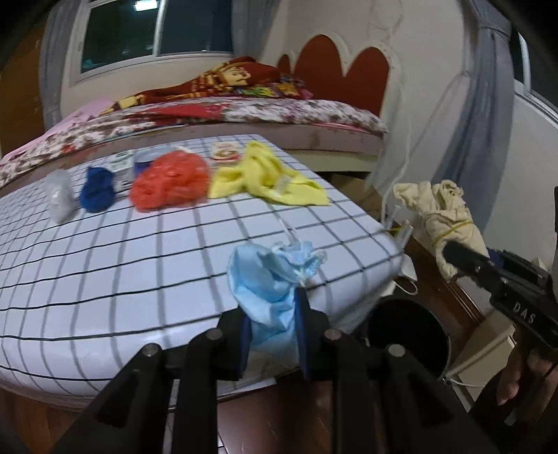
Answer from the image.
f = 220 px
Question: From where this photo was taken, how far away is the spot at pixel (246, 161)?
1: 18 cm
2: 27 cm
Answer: 2

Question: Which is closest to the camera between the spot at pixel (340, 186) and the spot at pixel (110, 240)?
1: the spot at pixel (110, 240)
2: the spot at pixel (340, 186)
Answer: 1

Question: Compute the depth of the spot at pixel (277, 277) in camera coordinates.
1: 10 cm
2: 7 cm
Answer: 1

